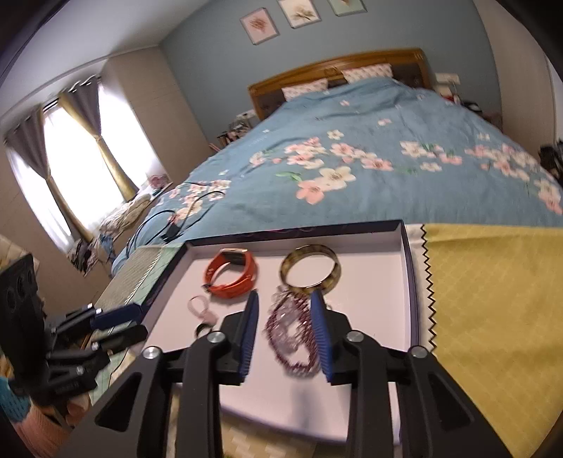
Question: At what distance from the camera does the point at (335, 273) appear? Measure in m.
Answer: In this image, the depth of the point at (335, 273) is roughly 0.200 meters.

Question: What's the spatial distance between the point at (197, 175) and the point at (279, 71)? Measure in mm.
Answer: Straight-line distance, the point at (197, 175) to the point at (279, 71): 1568 millimeters.

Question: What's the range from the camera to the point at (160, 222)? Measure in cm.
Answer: From the lens, the point at (160, 222) is about 80.2 centimeters away.

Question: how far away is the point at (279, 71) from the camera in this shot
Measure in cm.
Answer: Looking through the camera, the point at (279, 71) is about 171.1 centimeters away.

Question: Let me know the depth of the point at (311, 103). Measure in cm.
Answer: The camera is separated from the point at (311, 103) by 148.6 centimeters.

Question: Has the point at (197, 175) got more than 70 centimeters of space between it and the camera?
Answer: yes

